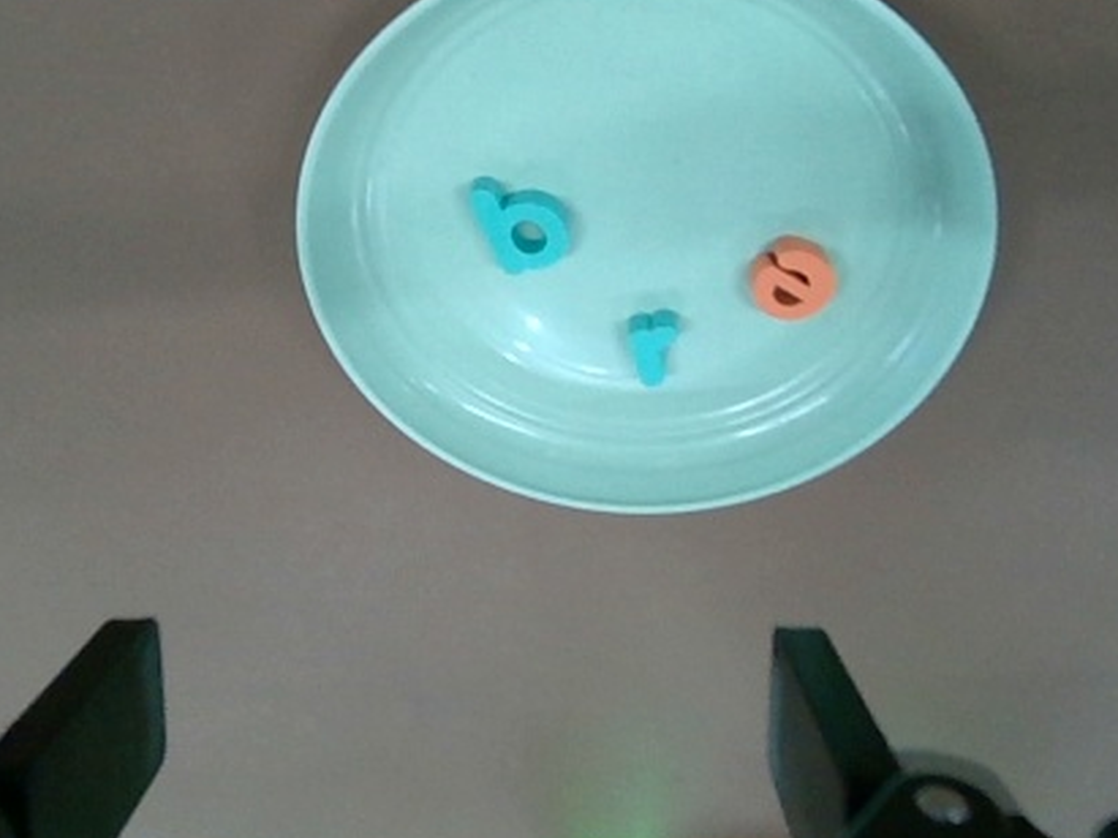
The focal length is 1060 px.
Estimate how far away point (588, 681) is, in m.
0.463
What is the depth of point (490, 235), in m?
0.320
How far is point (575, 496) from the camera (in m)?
0.359
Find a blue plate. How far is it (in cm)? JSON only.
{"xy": [716, 99], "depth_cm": 29.5}
